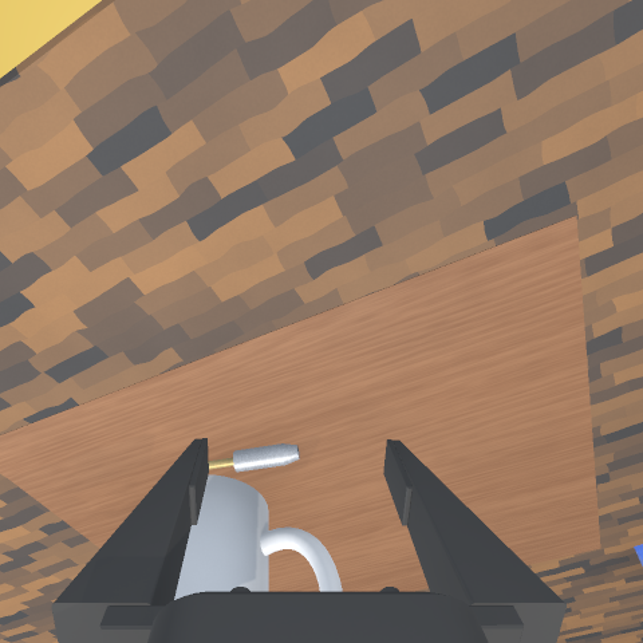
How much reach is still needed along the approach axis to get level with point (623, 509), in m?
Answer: 0.052 meters.
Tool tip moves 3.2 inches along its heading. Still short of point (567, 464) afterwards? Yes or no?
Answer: No.
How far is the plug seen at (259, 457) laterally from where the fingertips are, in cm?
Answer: 1.7 centimeters left.
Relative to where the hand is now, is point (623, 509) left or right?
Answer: Right.
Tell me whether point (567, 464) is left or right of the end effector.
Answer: Right.
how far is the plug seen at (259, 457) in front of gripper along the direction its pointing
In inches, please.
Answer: 0.9 inches.
